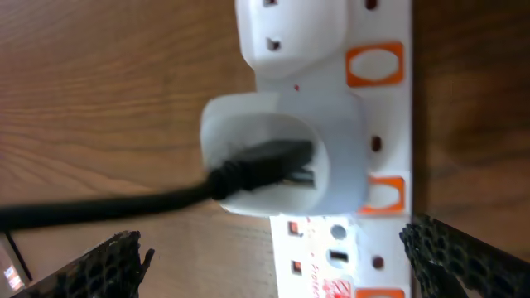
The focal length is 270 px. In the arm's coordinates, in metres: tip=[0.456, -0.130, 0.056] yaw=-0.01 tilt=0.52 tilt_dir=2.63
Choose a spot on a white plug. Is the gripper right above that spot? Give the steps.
White plug: pixel (340, 149)
Spot straight below the gripper: (316, 189)
Offset right in the picture: about 0.024 m
Offset up in the picture: about 0.036 m
Picture right, in the arm's axes = (cos(yaw), sin(yaw)) = (cos(-0.01), sin(-0.01)) = (1.000, -0.010)
Picture up, in the arm's axes = (-sin(yaw), cos(yaw)) = (0.010, 1.000)
Move = offset right * picture right + offset up * picture up = 0.024 * (1.000, -0.010) + 0.036 * (0.010, 1.000) = (0.024, 0.036) m
Target = tip + move = (0.456, -0.130) + (0.024, 0.036) = (0.480, -0.094) m
Distance to move = sqrt(0.024^2 + 0.036^2) = 0.043 m
Lined up (within 0.02 m)? 0.043 >= 0.02, so no
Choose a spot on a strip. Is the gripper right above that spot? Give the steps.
Strip: pixel (277, 248)
Spot straight below the gripper: (316, 189)
Offset right in the picture: about -0.014 m
Offset up in the picture: about -0.029 m
Picture right, in the arm's axes = (cos(yaw), sin(yaw)) = (cos(-0.01), sin(-0.01)) = (1.000, -0.010)
Picture up, in the arm's axes = (-sin(yaw), cos(yaw)) = (0.010, 1.000)
Move = offset right * picture right + offset up * picture up = -0.014 * (1.000, -0.010) + (-0.029) * (0.010, 1.000) = (-0.014, -0.029) m
Target = tip + move = (0.456, -0.130) + (-0.014, -0.029) = (0.442, -0.159) m
Distance to move = sqrt((-0.014)^2 + (-0.029)^2) = 0.032 m
Lined up (within 0.02 m)? 0.032 >= 0.02, so no
